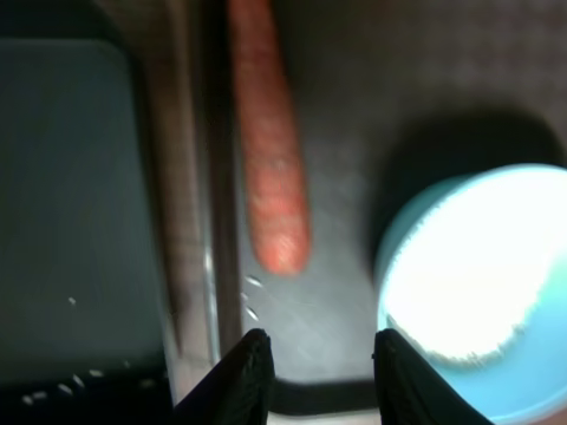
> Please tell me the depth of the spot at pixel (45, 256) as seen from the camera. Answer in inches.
7
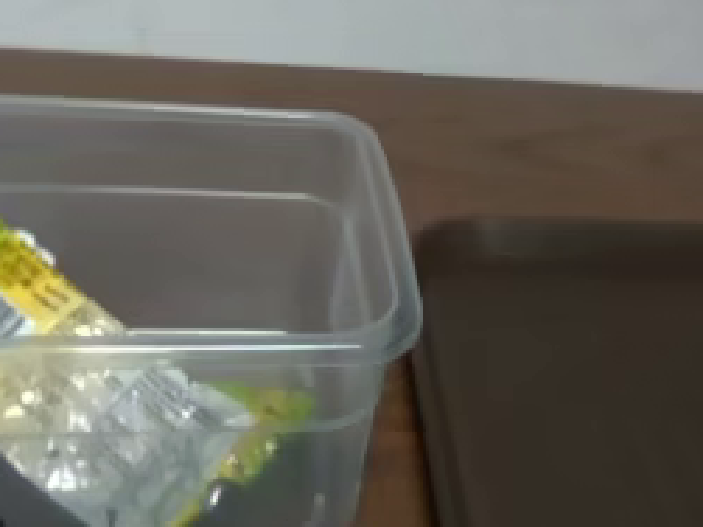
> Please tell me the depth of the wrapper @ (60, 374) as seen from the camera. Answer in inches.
9
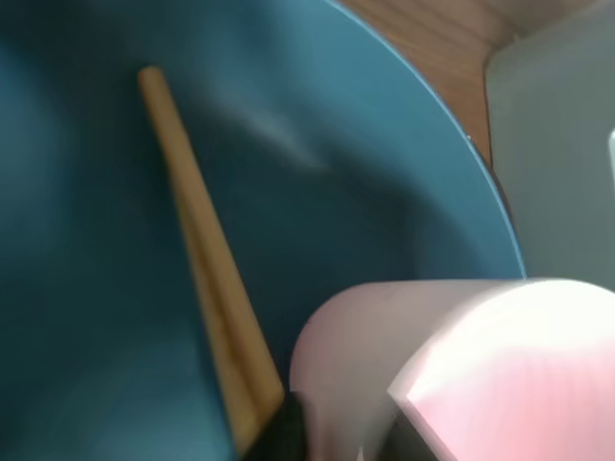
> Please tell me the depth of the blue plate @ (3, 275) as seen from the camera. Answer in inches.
5
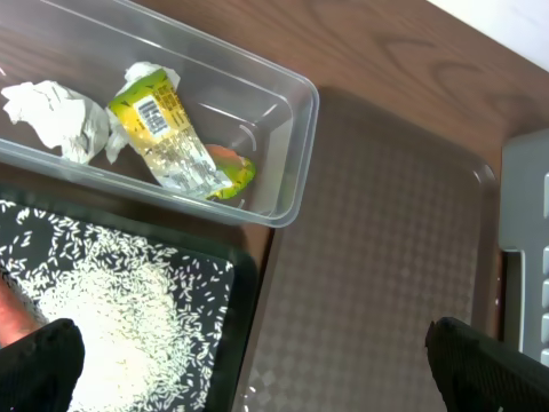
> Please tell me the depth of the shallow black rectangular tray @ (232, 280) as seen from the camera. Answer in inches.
14
